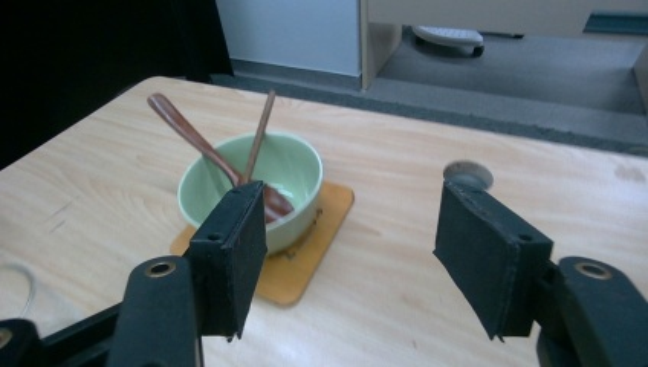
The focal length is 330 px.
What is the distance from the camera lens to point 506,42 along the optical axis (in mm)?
1833

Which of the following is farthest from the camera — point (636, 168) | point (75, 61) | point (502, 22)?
point (75, 61)

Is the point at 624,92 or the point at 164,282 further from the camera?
the point at 624,92

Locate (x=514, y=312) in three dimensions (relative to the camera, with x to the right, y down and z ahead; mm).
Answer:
(41, 28, 70)

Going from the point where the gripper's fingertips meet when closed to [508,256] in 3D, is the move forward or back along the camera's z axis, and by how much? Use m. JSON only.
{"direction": "back", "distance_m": 0.045}

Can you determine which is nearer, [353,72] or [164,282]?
[164,282]

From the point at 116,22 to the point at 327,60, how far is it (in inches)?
35.87

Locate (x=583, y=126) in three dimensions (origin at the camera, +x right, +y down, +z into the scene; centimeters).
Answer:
(101.5, -22.2, 128.4)

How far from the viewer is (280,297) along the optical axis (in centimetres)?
26.8

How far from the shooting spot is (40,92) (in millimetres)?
1259

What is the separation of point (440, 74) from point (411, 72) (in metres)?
0.143

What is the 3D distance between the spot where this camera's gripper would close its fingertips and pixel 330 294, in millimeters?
179

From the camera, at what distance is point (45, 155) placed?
449mm

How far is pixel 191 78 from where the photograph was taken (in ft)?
5.137

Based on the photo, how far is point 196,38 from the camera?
4.827ft

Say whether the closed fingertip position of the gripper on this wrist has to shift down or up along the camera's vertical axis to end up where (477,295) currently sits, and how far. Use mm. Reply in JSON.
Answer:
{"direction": "down", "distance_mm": 20}

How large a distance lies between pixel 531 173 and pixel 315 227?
9.12 inches

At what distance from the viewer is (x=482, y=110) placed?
141.4 cm

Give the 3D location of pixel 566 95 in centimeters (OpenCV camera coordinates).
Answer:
(105.8, -38.0, 143.2)

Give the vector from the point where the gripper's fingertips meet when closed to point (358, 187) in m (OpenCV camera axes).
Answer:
(0.029, -0.002, 0.240)

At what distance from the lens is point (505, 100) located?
1451 mm

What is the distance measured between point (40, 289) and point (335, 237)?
27.1 cm

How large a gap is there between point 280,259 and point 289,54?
5.126 feet

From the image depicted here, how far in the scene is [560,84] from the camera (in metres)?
1.498

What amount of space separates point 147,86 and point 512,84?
155.7cm

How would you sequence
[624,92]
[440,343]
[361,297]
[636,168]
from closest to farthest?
[440,343] < [361,297] < [636,168] < [624,92]

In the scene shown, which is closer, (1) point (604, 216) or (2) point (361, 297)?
(2) point (361, 297)
